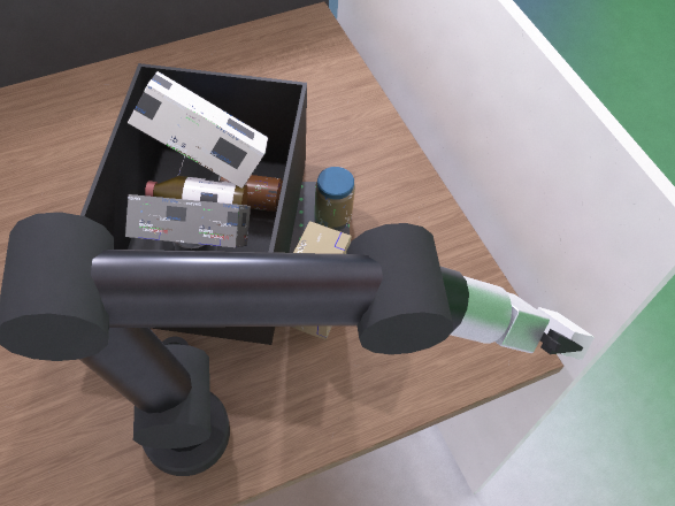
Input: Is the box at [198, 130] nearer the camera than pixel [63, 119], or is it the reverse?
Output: box at [198, 130]
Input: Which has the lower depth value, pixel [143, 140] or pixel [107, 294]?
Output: pixel [107, 294]
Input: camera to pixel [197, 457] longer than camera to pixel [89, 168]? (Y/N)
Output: N
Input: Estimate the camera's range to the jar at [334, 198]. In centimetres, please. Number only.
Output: 124.1
